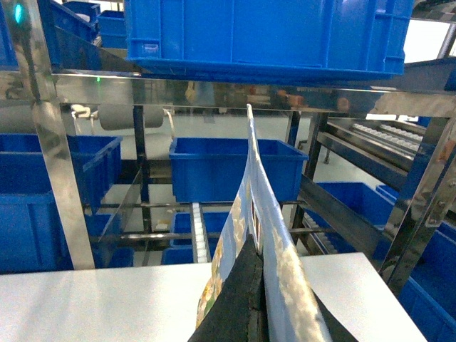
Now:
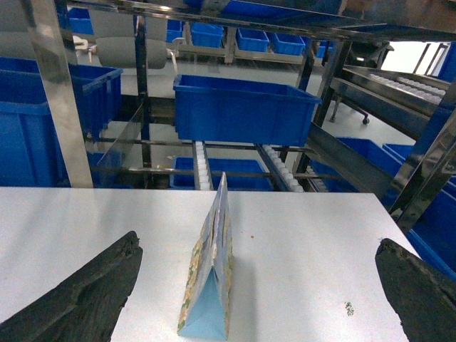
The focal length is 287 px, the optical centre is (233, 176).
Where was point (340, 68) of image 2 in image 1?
[324, 122]
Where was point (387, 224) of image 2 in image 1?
[380, 288]
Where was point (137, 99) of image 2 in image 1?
[136, 162]
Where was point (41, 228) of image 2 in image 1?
[45, 317]
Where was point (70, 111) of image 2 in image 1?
[74, 205]
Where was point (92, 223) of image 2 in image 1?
[93, 308]
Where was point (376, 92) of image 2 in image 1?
[358, 147]
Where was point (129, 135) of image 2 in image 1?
[129, 198]
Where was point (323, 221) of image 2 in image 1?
[315, 288]
